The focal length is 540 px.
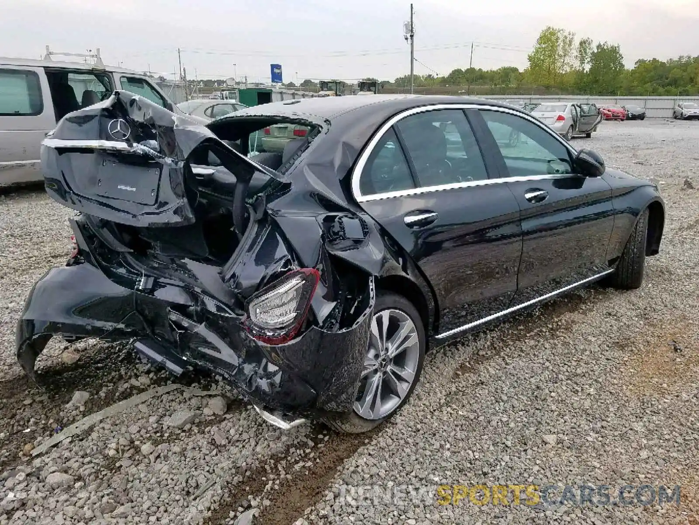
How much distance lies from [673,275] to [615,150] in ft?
42.6

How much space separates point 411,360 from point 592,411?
1.02 meters

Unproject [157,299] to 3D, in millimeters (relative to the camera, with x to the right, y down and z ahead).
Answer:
(-862, 166, 2424)

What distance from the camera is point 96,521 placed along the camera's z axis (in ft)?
7.06

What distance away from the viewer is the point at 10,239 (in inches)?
240

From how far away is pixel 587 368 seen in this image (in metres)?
3.35

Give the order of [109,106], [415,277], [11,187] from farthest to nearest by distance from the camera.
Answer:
[11,187] > [415,277] > [109,106]

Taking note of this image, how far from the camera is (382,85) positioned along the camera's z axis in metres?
43.9

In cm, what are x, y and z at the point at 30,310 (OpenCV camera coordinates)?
(-160, 24, 271)

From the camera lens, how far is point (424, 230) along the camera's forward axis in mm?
2787

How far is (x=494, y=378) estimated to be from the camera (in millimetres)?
3236

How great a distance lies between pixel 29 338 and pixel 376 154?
1.96 metres

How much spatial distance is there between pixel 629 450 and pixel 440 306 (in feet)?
3.73

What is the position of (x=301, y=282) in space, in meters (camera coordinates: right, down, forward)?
(-0.19, 0.08, 2.13)

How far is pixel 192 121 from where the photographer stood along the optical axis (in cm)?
227

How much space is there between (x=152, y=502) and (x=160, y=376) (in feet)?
3.38

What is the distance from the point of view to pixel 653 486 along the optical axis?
2.37 metres

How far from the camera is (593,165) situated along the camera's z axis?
3713mm

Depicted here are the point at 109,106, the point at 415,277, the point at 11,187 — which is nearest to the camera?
the point at 109,106

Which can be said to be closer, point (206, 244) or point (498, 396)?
point (206, 244)

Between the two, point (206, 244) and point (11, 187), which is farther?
point (11, 187)

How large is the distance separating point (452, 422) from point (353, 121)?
164 centimetres

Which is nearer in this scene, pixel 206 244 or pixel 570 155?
pixel 206 244
